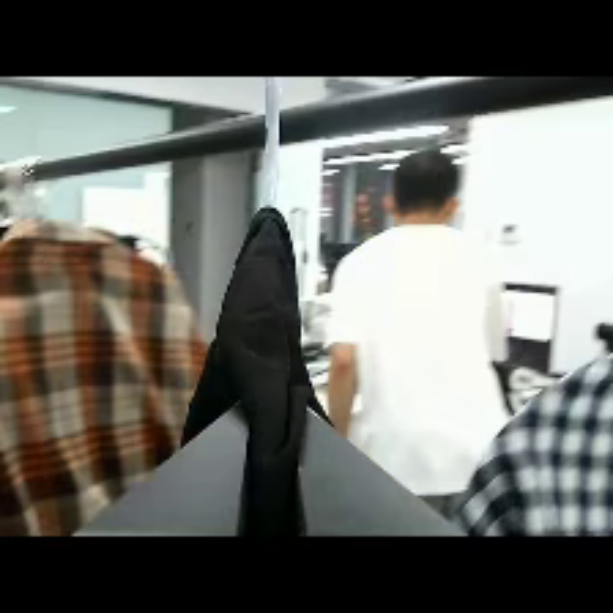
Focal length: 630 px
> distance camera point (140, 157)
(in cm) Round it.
Approximately 57 cm.
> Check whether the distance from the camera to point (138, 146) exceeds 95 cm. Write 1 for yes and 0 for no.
0
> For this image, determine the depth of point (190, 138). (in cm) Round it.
Close to 51 cm.
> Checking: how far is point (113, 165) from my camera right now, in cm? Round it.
The camera is 60 cm from point (113, 165).
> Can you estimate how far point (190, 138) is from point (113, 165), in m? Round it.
Close to 0.13 m.
